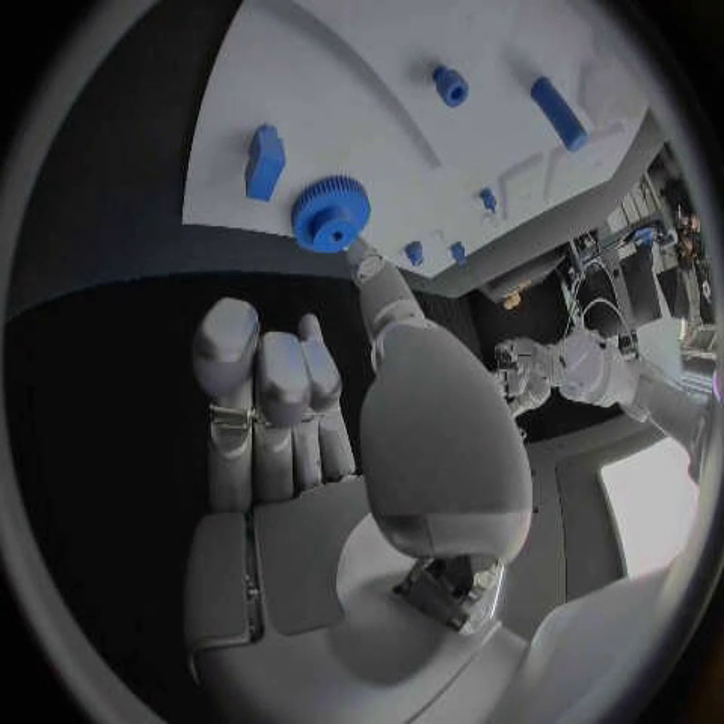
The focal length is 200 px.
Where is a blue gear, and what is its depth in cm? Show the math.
Pixel: (325, 216)
Opposite edges: (300, 244), (359, 184)
Size in pixels = sqrt((359 - 300)^2 + (244 - 184)^2) = 84 px
Real size: about 5.6 cm
Distance from the camera = focal length * real size / size in pixels = 200 * 5.6 / 84 = 13.3 cm
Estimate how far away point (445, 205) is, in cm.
17.3
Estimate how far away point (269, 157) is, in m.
0.063
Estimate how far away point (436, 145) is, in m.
0.104
